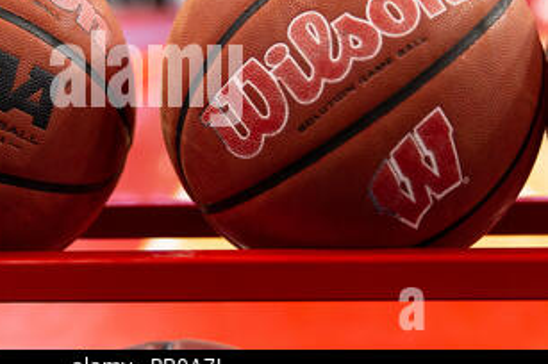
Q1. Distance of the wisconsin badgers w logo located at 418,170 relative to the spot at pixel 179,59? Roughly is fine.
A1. 7 inches

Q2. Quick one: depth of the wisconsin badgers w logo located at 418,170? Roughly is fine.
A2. 30 inches

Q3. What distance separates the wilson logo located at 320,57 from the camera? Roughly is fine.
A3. 31 inches

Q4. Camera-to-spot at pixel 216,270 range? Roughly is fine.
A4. 29 inches

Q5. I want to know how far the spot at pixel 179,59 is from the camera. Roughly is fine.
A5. 33 inches

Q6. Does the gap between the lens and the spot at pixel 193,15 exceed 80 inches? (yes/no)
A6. no

